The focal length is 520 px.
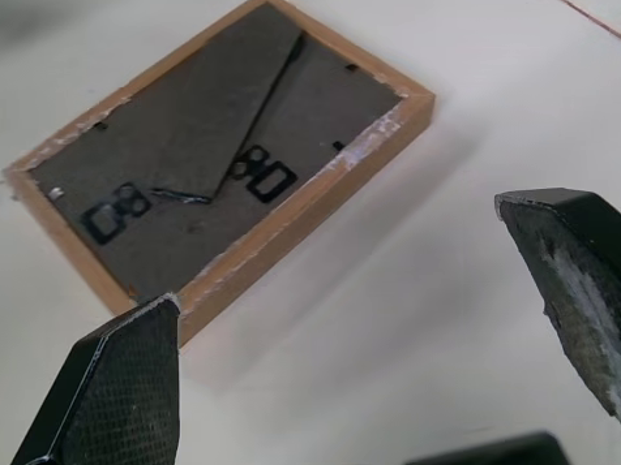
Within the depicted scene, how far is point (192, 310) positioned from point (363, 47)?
0.507 ft

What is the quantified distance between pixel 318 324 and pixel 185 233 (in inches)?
2.46

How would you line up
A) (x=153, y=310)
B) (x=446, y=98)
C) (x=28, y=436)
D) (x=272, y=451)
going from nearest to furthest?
(x=28, y=436) < (x=153, y=310) < (x=272, y=451) < (x=446, y=98)

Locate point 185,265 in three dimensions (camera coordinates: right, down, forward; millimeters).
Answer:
(-47, 12, 194)

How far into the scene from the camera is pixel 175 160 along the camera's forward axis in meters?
0.214

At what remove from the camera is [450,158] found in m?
0.230

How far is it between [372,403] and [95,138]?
16.3 cm

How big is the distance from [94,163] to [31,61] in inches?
4.47

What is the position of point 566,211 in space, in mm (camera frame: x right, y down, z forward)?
(38, -3, 78)

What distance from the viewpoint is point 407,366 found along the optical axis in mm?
191

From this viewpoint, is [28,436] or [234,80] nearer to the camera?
[28,436]

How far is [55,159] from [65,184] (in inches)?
0.67

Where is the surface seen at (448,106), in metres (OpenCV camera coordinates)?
(0.064, -0.059, 0.243)

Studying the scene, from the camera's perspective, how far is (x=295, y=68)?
0.767 ft

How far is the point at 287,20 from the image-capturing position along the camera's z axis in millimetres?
247

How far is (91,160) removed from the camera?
0.728 ft

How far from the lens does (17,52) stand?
28.9cm

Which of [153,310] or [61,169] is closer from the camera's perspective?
[153,310]

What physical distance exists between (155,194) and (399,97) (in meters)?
0.111

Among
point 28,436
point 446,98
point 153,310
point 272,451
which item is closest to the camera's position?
point 28,436

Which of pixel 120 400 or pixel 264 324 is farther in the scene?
pixel 264 324

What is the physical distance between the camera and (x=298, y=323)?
19.3 centimetres

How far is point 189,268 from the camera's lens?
193 mm
